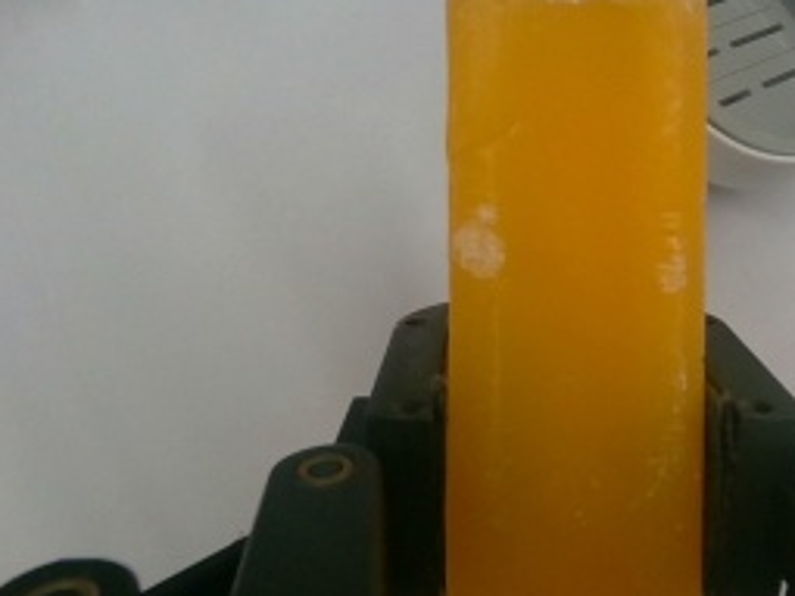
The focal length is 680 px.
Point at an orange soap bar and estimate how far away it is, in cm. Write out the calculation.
Position in the image: (575, 67)
Edges: (450, 335), (703, 335)
Span in pixels = 703 - 450 = 253 px
Actual span ≈ 3.0 cm
Distance = focal length × actual span / span in pixels = 680 × 3.0 / 253 = 8.1 cm
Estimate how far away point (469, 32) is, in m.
0.080
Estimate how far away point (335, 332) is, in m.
0.222
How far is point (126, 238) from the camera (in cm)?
22.7
